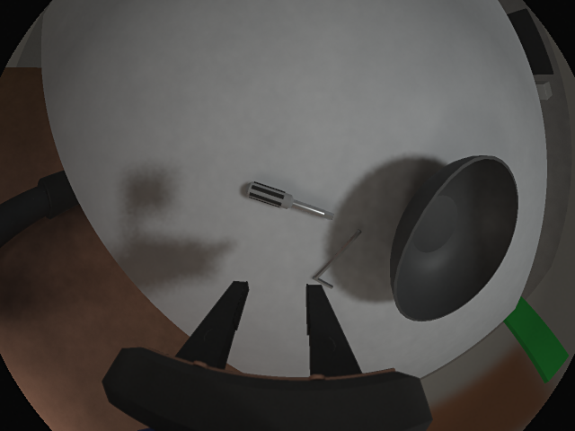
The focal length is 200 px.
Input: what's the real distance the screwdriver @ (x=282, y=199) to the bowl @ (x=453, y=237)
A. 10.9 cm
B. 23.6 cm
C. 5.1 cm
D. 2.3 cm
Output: B.
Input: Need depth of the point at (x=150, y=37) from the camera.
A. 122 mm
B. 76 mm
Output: A.
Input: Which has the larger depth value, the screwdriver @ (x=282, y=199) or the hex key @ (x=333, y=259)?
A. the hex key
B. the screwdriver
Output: A.
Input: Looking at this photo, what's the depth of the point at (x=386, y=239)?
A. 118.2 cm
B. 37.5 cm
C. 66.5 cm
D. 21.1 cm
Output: D.
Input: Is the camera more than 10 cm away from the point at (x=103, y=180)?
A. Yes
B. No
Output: A.
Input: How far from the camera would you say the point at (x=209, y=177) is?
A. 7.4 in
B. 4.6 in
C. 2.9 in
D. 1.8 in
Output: A.
